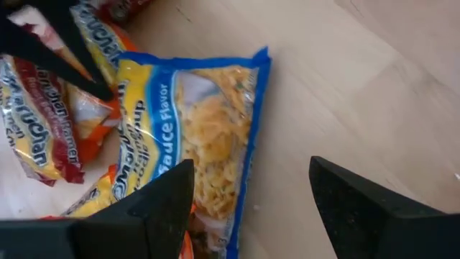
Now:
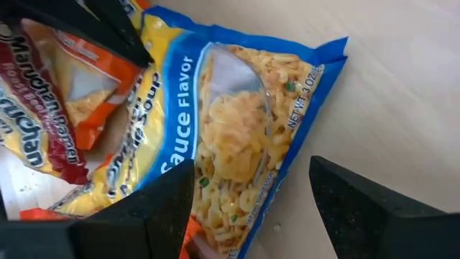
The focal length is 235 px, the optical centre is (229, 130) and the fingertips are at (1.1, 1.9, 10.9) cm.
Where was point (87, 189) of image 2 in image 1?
[93, 196]
